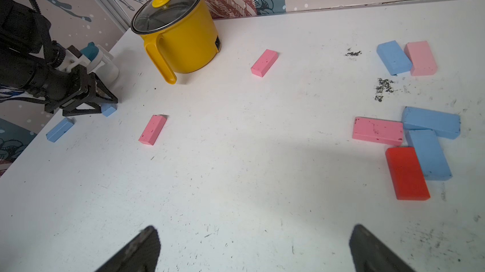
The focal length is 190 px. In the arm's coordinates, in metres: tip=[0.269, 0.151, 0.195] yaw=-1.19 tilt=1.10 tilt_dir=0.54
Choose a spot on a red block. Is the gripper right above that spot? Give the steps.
Red block: pixel (408, 172)
Where the gripper would land: (296, 256)
Error right in the picture ≈ 0.148 m
Error up in the picture ≈ 0.082 m
Picture right, in the arm's axes = (cos(yaw), sin(yaw)) = (cos(-1.19), sin(-1.19)) = (0.372, -0.928)
Picture up, in the arm's axes = (-sin(yaw), cos(yaw)) = (0.928, 0.372)
Move = error right × picture right + error up × picture up = 0.148 × (0.372, -0.928) + 0.082 × (0.928, 0.372) = (0.131, -0.107) m
Goal = tip + move = (0.269, 0.151) + (0.131, -0.107) = (0.400, 0.044) m
Distance to move = √(0.131² + (-0.107)²) = 0.169 m
Lined up (within 0.02 m)? 0.169 ≥ 0.02, so no
